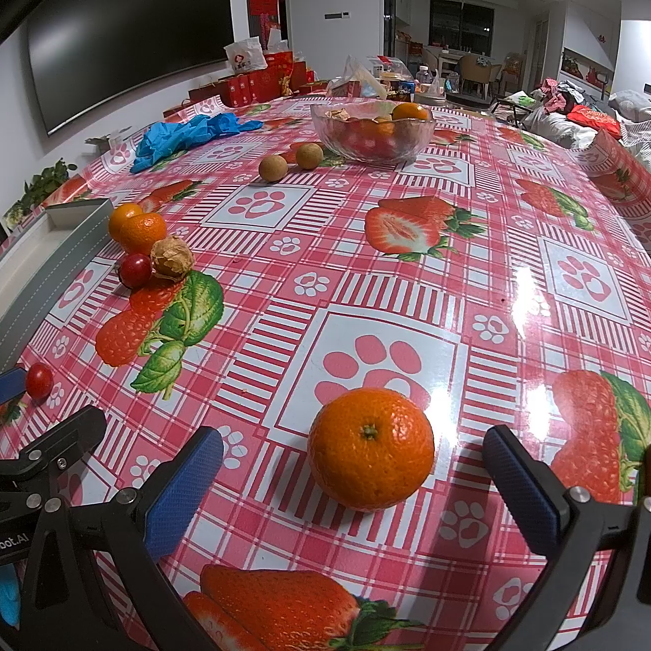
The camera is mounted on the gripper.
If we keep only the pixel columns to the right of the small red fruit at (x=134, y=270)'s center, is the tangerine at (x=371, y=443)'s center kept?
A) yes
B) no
A
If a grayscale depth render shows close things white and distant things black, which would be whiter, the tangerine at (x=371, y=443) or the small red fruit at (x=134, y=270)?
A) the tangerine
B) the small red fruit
A
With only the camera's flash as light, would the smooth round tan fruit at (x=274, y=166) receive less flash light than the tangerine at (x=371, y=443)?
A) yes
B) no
A
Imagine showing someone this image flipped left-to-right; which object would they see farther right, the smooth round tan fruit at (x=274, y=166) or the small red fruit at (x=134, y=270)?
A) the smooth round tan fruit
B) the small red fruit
B
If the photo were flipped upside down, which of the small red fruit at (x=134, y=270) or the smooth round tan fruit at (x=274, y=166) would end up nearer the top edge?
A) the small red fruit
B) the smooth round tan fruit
A
